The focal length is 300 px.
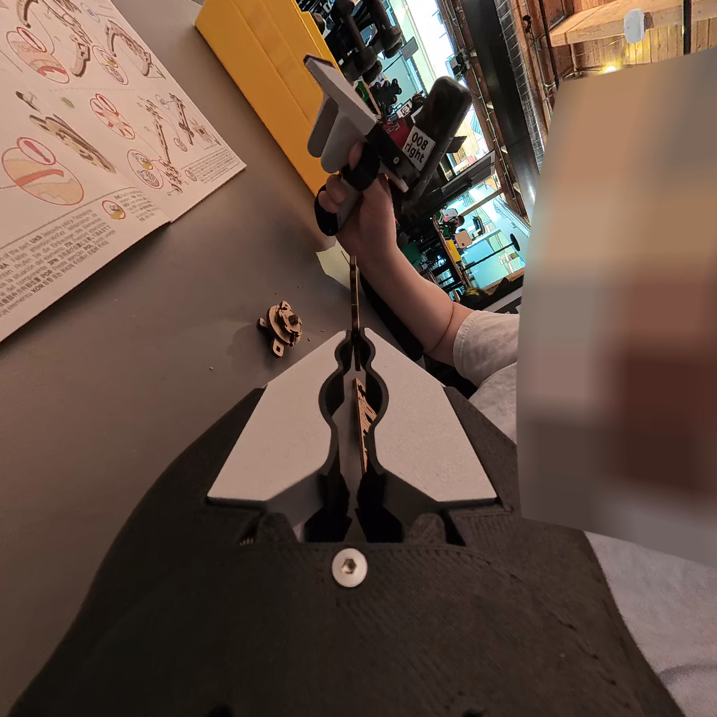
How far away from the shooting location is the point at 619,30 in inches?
122.29

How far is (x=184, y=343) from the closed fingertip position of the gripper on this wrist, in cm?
9.0

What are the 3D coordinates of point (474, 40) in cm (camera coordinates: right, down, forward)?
(176.3, -485.7, 458.9)

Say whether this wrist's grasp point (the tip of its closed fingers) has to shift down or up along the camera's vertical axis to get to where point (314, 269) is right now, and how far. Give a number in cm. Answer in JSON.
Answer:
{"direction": "up", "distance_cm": 8.4}

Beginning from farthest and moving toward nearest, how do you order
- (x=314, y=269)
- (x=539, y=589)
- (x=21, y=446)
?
(x=314, y=269)
(x=21, y=446)
(x=539, y=589)

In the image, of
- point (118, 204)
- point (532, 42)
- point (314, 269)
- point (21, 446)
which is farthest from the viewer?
point (532, 42)

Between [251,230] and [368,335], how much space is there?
190 millimetres

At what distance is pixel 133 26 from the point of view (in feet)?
0.775

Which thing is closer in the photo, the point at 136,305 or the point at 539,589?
the point at 539,589

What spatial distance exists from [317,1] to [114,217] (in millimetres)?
1872

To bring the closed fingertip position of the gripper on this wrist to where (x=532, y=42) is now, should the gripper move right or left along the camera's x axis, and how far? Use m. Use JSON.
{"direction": "right", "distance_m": 2.526}

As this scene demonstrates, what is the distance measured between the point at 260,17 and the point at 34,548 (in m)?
0.480

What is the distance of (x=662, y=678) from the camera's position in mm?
190

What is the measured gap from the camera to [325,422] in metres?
0.084

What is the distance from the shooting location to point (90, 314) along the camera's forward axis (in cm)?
12.4

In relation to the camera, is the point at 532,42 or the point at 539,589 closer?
the point at 539,589

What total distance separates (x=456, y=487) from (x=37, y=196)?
17.0cm

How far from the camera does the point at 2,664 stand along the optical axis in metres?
0.074

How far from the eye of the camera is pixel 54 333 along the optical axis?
0.365ft

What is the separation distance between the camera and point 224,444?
7.7cm

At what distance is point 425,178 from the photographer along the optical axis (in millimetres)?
345

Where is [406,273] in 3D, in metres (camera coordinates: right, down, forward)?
(0.068, -0.119, 0.422)

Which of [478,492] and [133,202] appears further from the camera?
[133,202]

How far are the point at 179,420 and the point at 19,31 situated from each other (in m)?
0.209

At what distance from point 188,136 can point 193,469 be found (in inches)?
10.83

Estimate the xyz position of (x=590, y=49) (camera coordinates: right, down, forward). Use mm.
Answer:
(3057, -4068, 3956)

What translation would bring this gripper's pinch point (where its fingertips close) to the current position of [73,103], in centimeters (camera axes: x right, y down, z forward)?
(-14.9, -12.0, 0.5)
